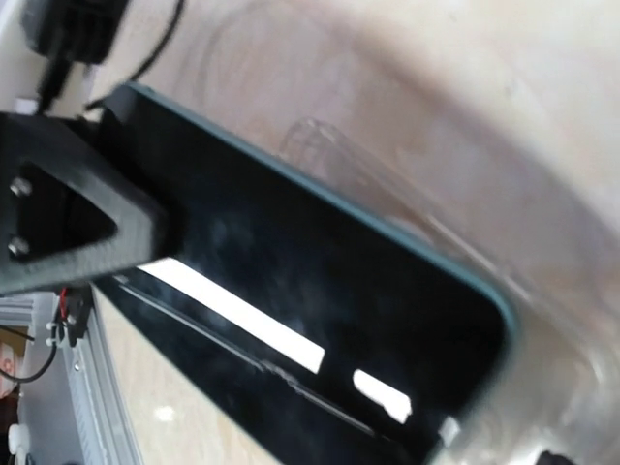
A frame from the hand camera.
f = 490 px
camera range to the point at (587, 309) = 10.5 cm.
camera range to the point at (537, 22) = 12.3 cm.
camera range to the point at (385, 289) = 10.2 cm.
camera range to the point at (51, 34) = 16.4 cm.
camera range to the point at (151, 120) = 14.5 cm.
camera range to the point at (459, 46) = 14.4 cm.
